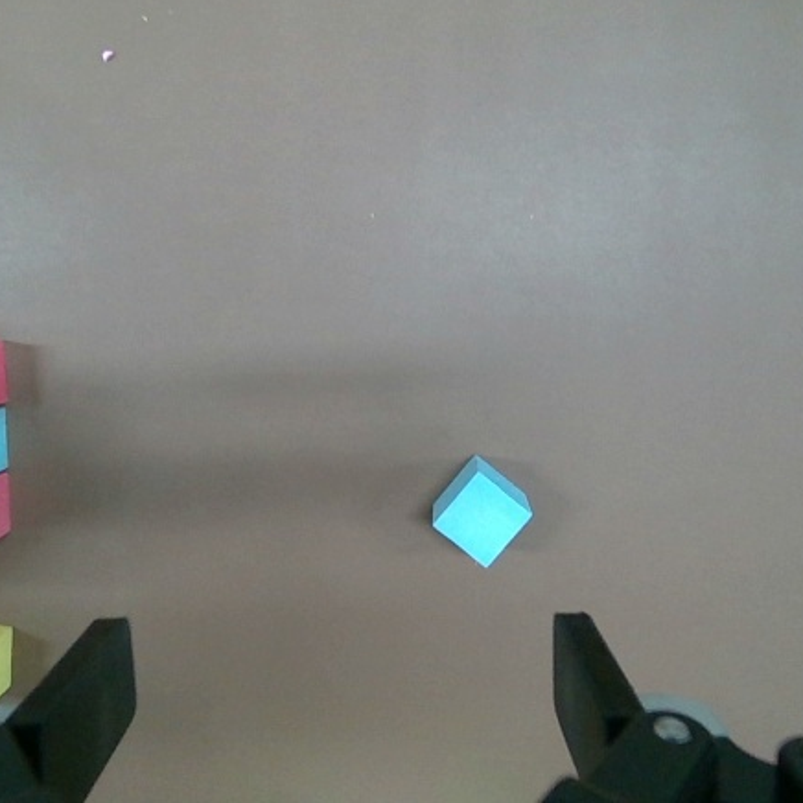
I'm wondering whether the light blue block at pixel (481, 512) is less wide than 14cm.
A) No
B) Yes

B

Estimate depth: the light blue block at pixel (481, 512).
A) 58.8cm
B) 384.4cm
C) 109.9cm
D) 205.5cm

A

